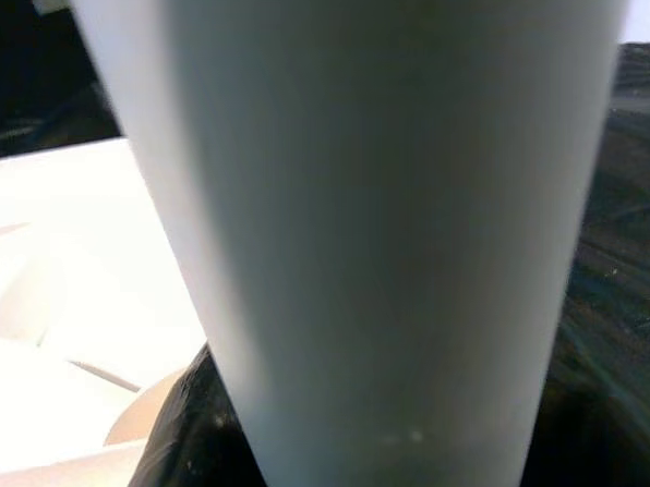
Prompt: Need to know if the point at (190, 397) is further from the camera than the point at (36, 247). Write 1 for yes and 0 for no.
Response: 0

Prompt: The point at (417, 8) and the point at (36, 247): distance? No need to be exact. Don't use digits.
Response: Twenty-six centimetres.

Prompt: Where along the depth axis is the point at (417, 8), counting from the camera? No need to be exact. Don't use digits.
Response: Four centimetres.

